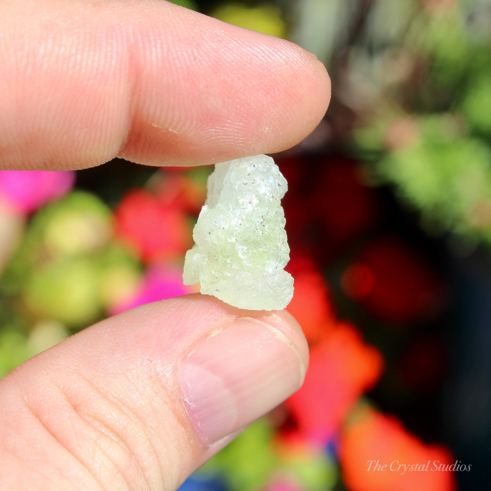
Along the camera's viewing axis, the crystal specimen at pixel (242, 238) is 0.092 meters out.
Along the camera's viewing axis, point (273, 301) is 0.092 meters out.
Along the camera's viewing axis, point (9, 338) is 0.138 meters out.
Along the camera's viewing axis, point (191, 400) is 0.090 meters out.
